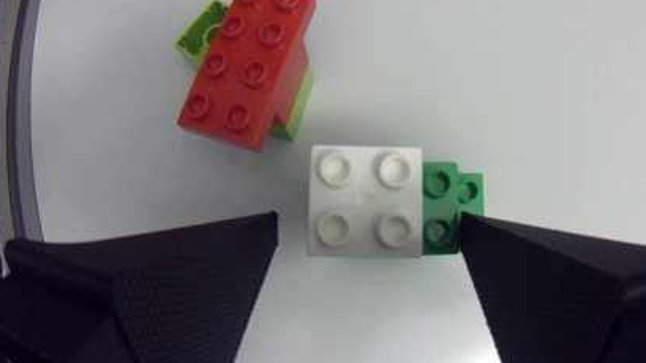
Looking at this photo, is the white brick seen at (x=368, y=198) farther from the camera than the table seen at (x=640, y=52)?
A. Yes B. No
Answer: B
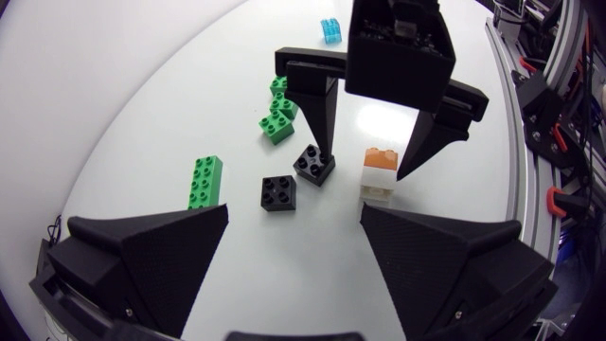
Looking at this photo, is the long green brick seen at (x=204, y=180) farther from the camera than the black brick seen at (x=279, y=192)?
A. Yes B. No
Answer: A
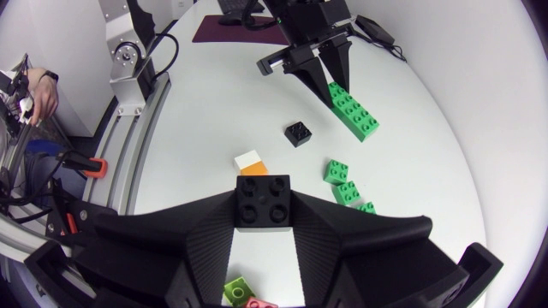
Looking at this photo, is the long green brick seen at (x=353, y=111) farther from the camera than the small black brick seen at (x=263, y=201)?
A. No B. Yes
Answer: B
